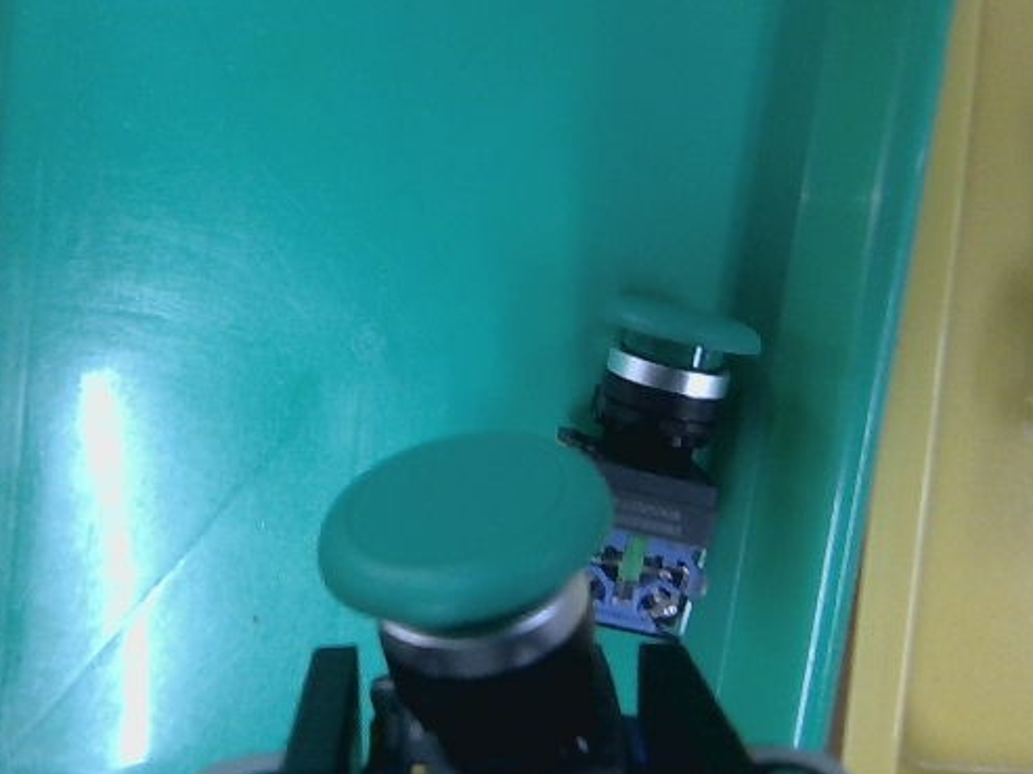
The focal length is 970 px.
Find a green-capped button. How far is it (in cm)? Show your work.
Location: (466, 529)
Opposite edges: (321, 569), (608, 491)
Size in the image = √((608 - 321)² + (569 - 491)²) = 297 px
Physical size ≈ 3.9 cm
Depth = focal length · physical size / size in the image = 970 · 3.9 / 297 = 12.7 cm
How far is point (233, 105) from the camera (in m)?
0.252
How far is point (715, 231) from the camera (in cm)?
25.2
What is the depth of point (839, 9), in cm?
24.3
